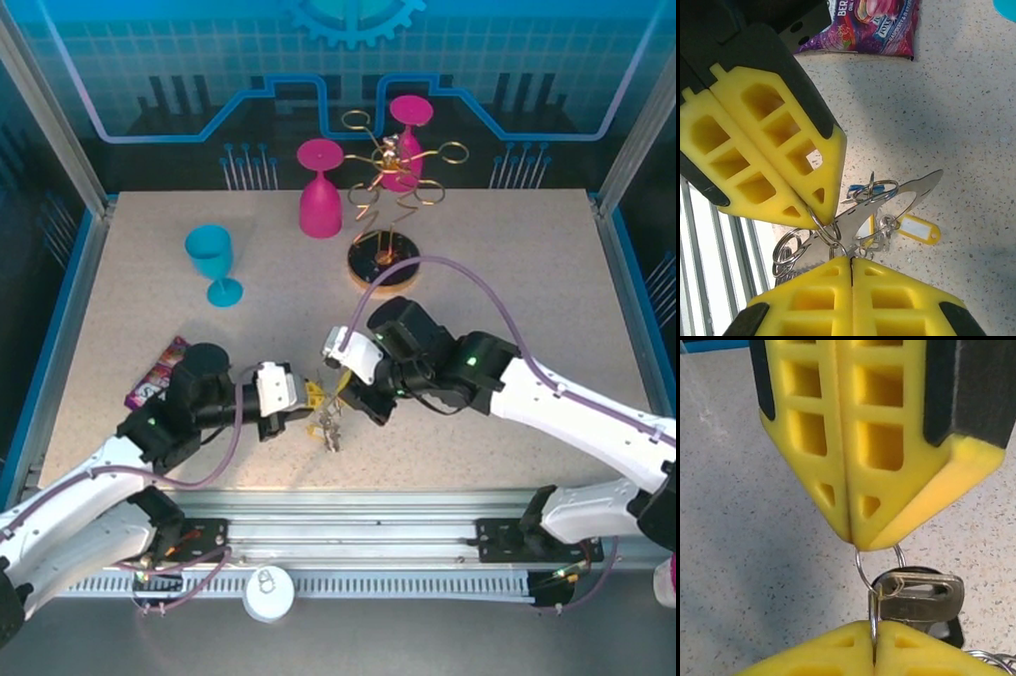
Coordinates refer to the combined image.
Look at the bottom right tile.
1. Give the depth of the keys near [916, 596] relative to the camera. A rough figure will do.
0.11 meters
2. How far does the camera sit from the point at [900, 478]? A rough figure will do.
0.08 meters
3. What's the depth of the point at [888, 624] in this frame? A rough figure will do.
0.09 meters
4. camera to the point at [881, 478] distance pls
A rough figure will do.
0.08 meters
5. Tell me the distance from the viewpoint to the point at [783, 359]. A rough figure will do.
0.09 meters
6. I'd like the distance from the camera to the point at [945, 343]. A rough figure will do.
0.06 meters
